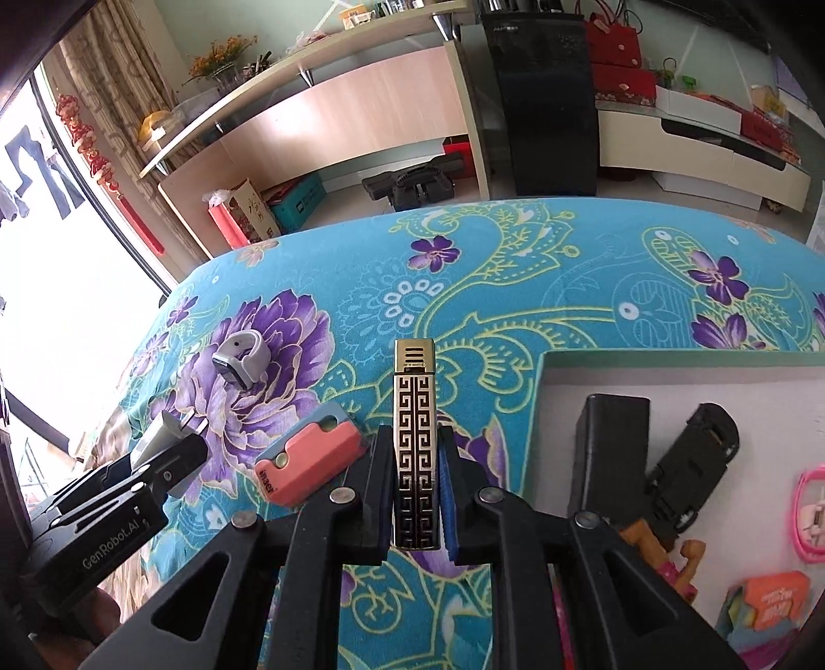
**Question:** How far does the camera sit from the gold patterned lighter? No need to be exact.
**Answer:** 11 centimetres.

